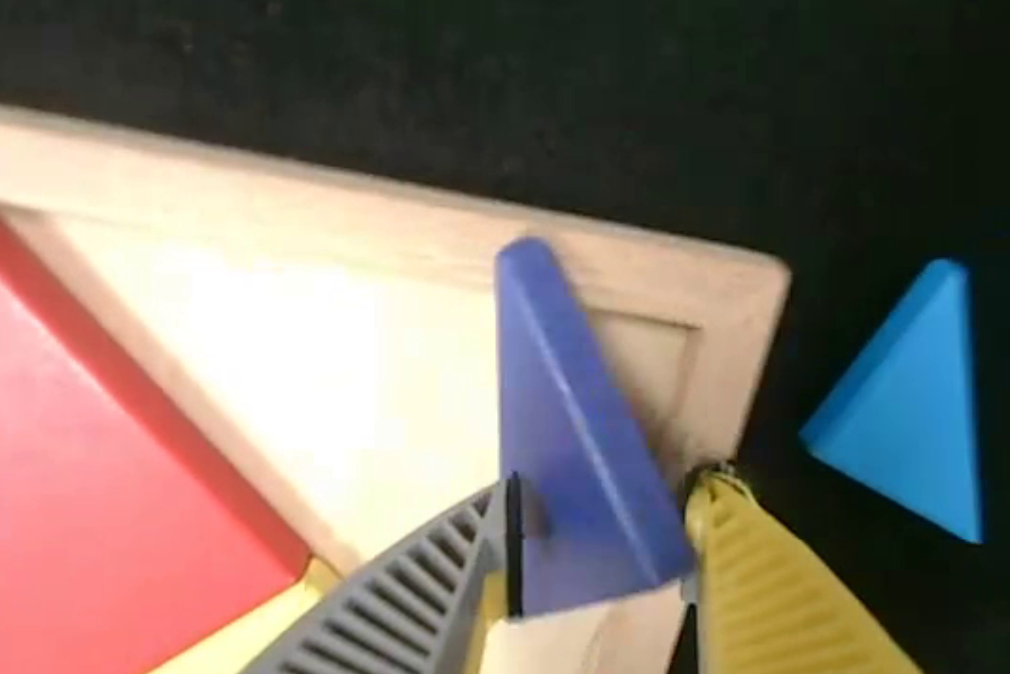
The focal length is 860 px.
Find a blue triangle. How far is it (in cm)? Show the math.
Position in the image: (895, 425)
Edges: (820, 408), (973, 400)
Apparent size = √((973 - 820)² + (408 - 400)²) = 153 px
Real size ≈ 2.2 cm
Depth = focal length × real size / apparent size = 860 × 2.2 / 153 = 12.4 cm
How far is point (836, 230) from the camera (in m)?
0.118
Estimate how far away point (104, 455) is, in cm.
12.2
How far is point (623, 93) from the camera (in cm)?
11.0
